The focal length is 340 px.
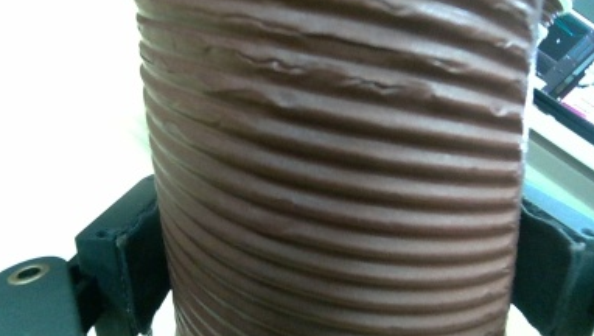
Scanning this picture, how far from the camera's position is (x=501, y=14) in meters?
0.045

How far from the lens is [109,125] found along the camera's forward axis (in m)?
0.218

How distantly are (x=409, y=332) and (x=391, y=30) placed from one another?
0.143 feet

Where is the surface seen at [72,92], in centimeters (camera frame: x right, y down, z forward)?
(-14.9, -5.0, 22.4)

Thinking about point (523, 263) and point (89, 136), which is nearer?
point (523, 263)

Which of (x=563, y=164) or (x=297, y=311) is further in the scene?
(x=563, y=164)

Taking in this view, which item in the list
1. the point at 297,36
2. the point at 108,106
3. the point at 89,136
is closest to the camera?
the point at 297,36

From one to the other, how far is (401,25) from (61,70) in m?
0.269

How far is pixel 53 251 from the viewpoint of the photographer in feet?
0.472

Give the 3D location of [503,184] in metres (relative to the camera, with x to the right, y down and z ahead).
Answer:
(0.033, 0.003, 0.053)

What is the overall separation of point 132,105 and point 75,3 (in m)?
0.161

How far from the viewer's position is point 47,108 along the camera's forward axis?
0.203 meters

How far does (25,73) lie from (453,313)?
270mm

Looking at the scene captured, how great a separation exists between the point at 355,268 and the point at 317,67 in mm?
28

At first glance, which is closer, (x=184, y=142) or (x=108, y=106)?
(x=184, y=142)

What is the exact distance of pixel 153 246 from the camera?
0.069 metres

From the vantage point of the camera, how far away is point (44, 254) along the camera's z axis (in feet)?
0.463

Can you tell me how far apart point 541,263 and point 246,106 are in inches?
2.74

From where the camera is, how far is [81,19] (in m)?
0.303

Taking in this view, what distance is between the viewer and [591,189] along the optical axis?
1343mm

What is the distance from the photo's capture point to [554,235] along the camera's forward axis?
0.066 meters

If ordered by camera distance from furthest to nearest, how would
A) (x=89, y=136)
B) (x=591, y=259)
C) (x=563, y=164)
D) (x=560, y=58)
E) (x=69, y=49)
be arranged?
(x=560, y=58)
(x=563, y=164)
(x=69, y=49)
(x=89, y=136)
(x=591, y=259)

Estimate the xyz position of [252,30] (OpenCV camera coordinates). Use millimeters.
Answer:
(-6, -17, 42)
